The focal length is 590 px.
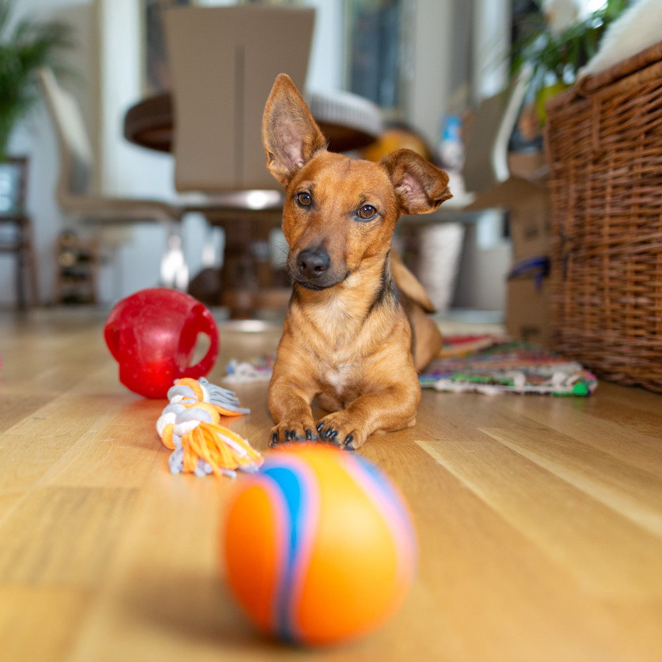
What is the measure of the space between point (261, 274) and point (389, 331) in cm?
304

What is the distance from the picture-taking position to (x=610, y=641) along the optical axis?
59cm

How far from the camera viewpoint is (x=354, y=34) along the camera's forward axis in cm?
737

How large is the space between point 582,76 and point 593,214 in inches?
18.0

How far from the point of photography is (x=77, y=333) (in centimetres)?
385

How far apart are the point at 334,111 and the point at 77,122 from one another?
8.11ft

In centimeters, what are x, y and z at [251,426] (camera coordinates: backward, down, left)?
(-143, 23, 19)

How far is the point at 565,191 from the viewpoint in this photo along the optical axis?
7.43ft

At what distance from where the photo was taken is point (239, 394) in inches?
73.3

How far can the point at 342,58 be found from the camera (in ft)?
24.7

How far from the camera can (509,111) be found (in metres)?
3.64

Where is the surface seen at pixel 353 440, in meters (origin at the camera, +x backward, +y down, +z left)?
(-1.21, 0.22, -0.05)

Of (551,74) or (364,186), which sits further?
(551,74)

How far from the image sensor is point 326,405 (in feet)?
5.44

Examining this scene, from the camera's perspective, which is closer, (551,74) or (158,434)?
(158,434)

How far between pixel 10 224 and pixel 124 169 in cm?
147

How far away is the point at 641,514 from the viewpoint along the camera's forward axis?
0.92 m

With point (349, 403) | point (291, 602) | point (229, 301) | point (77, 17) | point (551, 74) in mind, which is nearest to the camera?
point (291, 602)

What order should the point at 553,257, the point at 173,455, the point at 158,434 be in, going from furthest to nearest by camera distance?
the point at 553,257 → the point at 158,434 → the point at 173,455

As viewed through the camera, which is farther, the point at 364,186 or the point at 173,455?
the point at 364,186

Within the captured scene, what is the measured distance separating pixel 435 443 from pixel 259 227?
10.7ft

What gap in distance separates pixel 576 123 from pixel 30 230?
6059mm

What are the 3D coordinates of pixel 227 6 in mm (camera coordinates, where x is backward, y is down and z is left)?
(-3111, -1700, 543)
